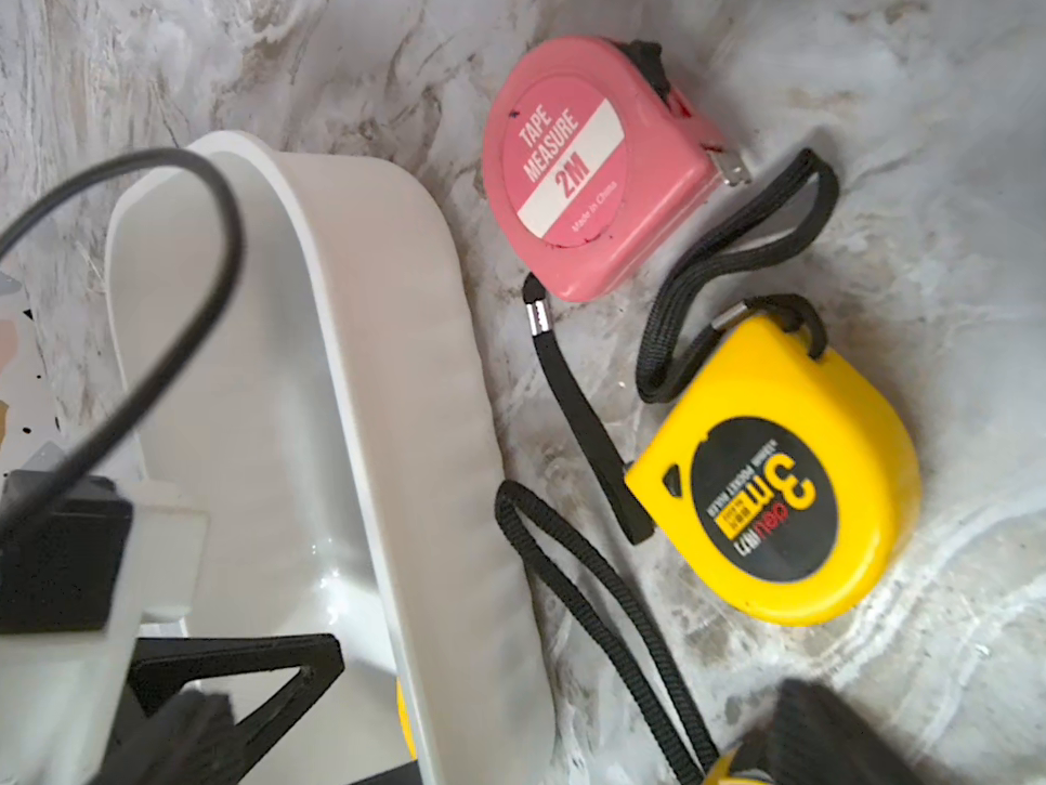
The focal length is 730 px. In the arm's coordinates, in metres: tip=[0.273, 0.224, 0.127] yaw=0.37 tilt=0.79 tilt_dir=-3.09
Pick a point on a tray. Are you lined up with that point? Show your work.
Tray: pixel (382, 361)
Where the gripper would land if lowered vertically: (793, 490)
Gap right in the picture ≈ -0.107 m
Gap up in the picture ≈ 0.010 m
Picture right, in the arm's axes = (cos(yaw), sin(yaw)) = (cos(0.37), sin(0.37)) = (0.932, 0.362)
Picture up, in the arm's axes = (-sin(yaw), cos(yaw)) = (-0.362, 0.932)
Move = gap right × picture right + gap up × picture up = -0.107 × (0.932, 0.362) + 0.010 × (-0.362, 0.932) = (-0.103, -0.029) m
Goal = tip + move = (0.273, 0.224) + (-0.103, -0.029) = (0.170, 0.195) m
Distance to move = √((-0.103)² + (-0.029)²) = 0.107 m
Lined up (within 0.02 m)? 0.107 ≥ 0.02, so no
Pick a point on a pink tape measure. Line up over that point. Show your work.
Pink tape measure: pixel (591, 169)
Where the gripper would land if lowered vertically: (793, 490)
Gap right in the picture ≈ -0.060 m
Gap up in the picture ≈ 0.061 m
Picture right, in the arm's axes = (cos(yaw), sin(yaw)) = (cos(0.37), sin(0.37)) = (0.932, 0.362)
Picture up, in the arm's axes = (-sin(yaw), cos(yaw)) = (-0.362, 0.932)
Move = gap right × picture right + gap up × picture up = -0.060 × (0.932, 0.362) + 0.061 × (-0.362, 0.932) = (-0.078, 0.035) m
Goal = tip + move = (0.273, 0.224) + (-0.078, 0.035) = (0.195, 0.259) m
Distance to move = √((-0.078)² + 0.035²) = 0.085 m
Already lined up (within 0.02 m)? 0.085 ≥ 0.02, so no
